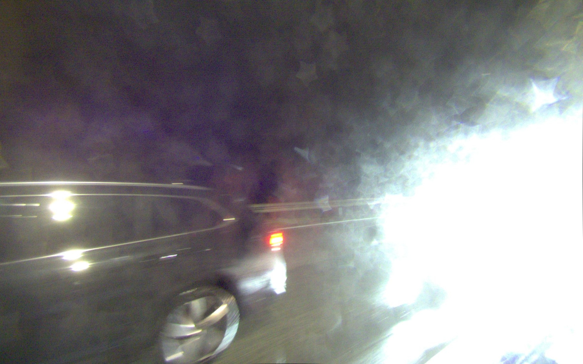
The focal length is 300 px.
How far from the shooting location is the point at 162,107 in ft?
45.7

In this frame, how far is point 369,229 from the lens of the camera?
31.4ft

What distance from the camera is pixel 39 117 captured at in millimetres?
10749

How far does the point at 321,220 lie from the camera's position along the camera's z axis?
11.4 meters

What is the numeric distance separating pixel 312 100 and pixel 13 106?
44.4ft

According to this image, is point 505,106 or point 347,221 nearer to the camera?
point 347,221

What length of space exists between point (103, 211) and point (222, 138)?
1991cm

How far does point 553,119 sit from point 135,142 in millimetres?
47845

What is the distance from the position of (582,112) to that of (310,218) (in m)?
73.4

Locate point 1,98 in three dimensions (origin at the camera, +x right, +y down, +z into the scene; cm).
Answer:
(-971, -263, 1025)

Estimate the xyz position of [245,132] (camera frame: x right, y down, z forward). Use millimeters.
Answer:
(-2991, -3164, 21333)

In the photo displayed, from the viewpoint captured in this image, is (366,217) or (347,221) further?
(366,217)

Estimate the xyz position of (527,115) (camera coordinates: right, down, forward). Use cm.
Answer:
(3551, -907, 4466)

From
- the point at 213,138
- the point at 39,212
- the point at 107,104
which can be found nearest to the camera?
the point at 39,212

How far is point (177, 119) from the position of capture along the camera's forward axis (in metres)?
12.5

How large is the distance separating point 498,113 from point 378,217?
157 ft

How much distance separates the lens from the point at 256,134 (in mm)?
21812

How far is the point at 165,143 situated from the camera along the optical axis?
40.5ft

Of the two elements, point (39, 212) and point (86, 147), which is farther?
point (86, 147)

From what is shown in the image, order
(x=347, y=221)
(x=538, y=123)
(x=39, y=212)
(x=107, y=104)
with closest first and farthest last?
1. (x=39, y=212)
2. (x=347, y=221)
3. (x=107, y=104)
4. (x=538, y=123)

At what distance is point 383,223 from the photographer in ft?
36.3

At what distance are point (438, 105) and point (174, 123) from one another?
25.6 m

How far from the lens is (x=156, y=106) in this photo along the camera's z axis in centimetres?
1338
